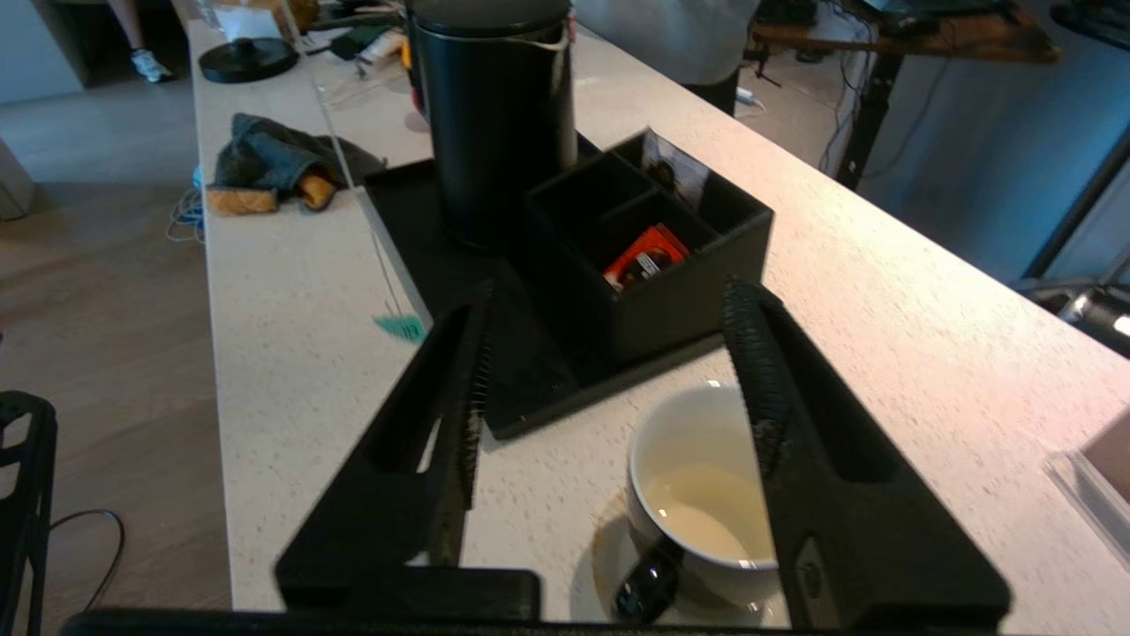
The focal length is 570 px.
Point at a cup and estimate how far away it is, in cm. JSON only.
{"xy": [705, 495], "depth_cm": 30.8}
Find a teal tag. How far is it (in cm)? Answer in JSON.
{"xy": [399, 328], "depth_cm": 45.3}
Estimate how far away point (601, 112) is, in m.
0.72
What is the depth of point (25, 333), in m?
1.71
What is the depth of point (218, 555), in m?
1.17
